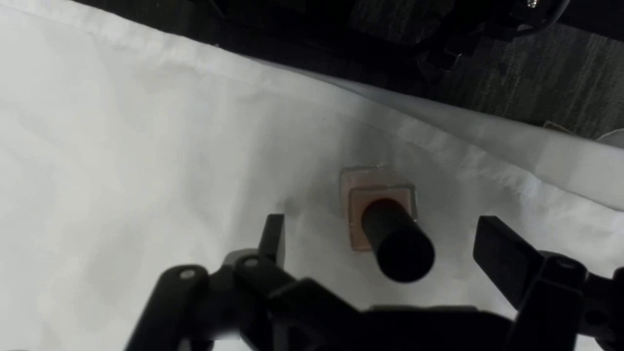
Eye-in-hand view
the upright peach nail polish seen at (358,219) range from camera = 145 millimeters
depth reading for the surface at (187,171) = 180 millimeters
depth at the surface at (435,115) = 175 millimeters
the upright peach nail polish seen at (358,219)–the surface at (154,32) distance = 128 millimeters
deeper object, the surface at (291,229) vs the surface at (503,273) = The surface at (291,229)
lens-to-surface at (313,265) distance = 190 millimeters
the surface at (369,185) distance from lens = 154 millimeters
